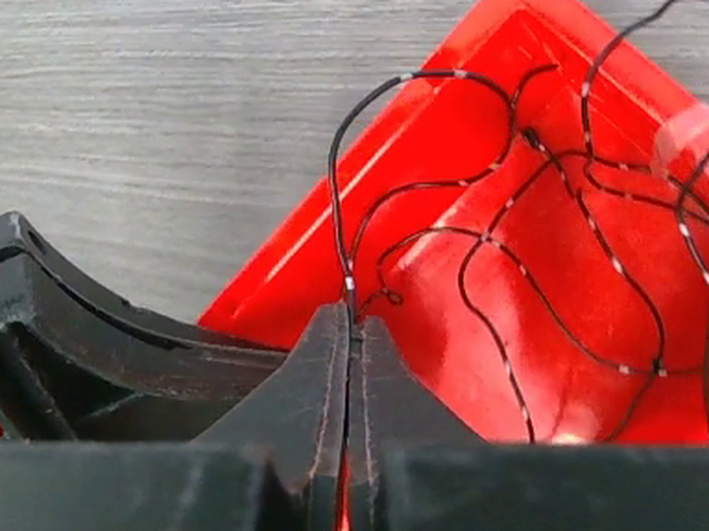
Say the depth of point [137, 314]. 19.4 centimetres
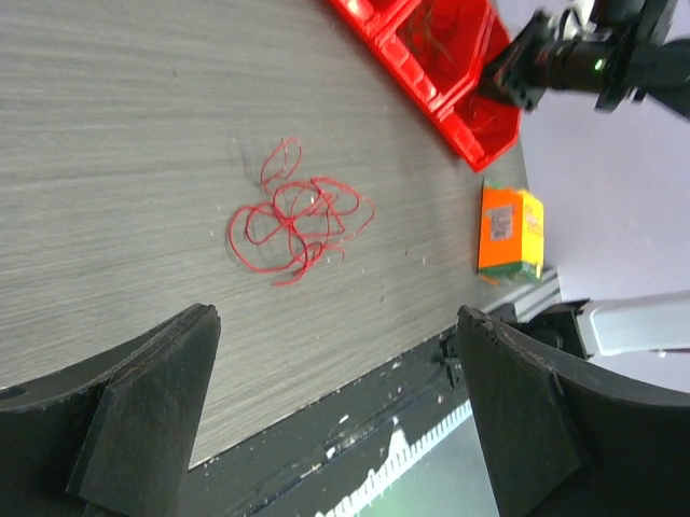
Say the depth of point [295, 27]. 42.4 centimetres
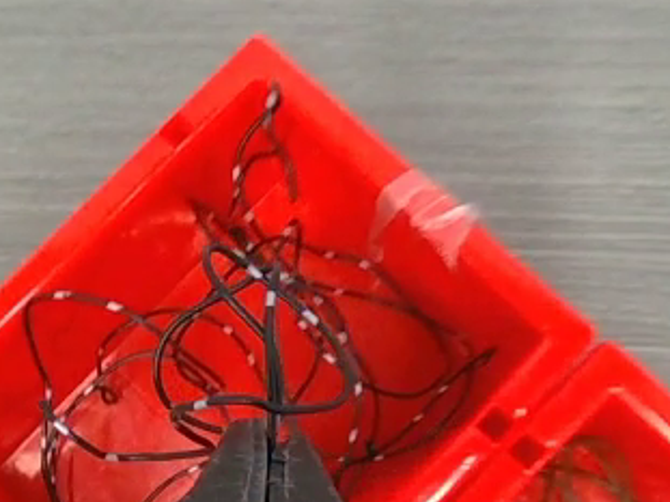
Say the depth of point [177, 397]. 27.8 centimetres
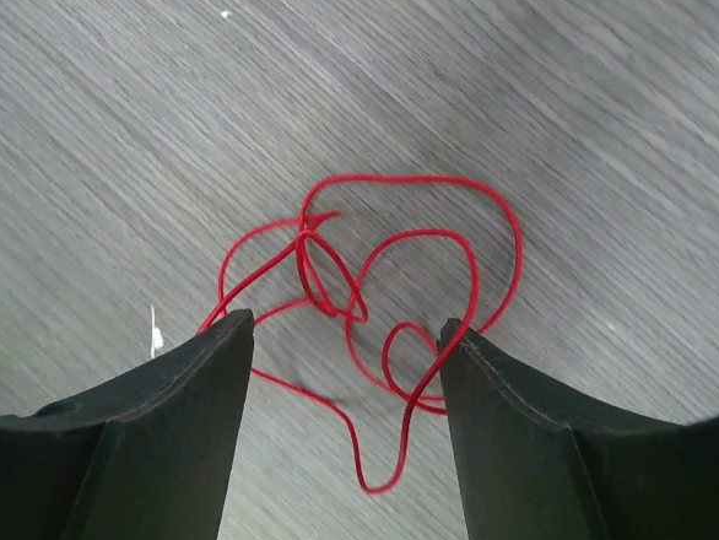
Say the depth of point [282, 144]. 16.6 centimetres
